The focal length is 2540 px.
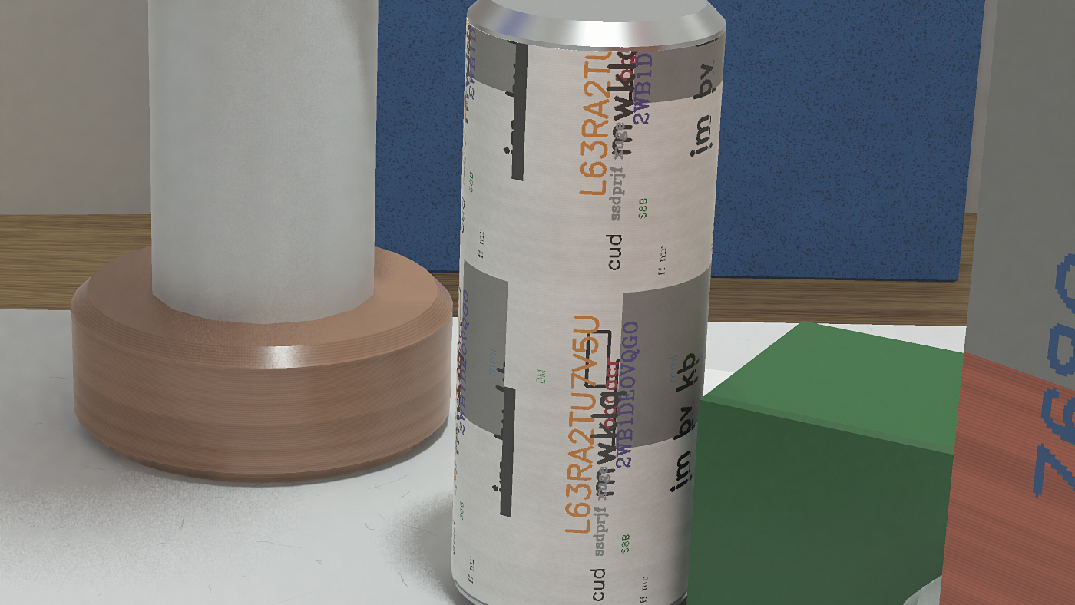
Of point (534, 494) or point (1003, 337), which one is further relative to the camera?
point (534, 494)

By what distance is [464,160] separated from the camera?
524 millimetres

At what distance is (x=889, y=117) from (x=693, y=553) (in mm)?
2188

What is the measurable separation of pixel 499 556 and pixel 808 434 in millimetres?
72

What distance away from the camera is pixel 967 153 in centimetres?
270.1

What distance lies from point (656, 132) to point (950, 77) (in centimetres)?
221.7

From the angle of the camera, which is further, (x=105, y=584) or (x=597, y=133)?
(x=105, y=584)

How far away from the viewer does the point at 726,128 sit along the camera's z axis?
2679 millimetres

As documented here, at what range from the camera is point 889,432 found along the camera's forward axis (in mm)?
509

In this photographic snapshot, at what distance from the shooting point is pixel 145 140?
9.349 feet

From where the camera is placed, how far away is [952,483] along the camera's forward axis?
27.3cm

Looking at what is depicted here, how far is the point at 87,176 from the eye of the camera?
112.42 inches

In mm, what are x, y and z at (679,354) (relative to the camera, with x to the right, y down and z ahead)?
(29, 11, 526)

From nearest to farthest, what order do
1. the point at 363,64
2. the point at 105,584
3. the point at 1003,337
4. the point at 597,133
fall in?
the point at 1003,337 → the point at 597,133 → the point at 105,584 → the point at 363,64

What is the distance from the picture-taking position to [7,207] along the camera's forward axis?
9.371 ft

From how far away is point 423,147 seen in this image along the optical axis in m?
2.670

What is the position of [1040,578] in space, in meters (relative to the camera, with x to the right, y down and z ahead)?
(0.053, 0.029, 0.267)

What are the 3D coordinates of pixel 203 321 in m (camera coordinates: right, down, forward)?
(-0.081, 0.005, 0.617)

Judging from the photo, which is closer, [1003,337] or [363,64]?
[1003,337]

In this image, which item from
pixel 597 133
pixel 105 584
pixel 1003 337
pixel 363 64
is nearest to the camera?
pixel 1003 337

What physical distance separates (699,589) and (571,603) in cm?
2.8

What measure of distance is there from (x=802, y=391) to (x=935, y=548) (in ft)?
0.145
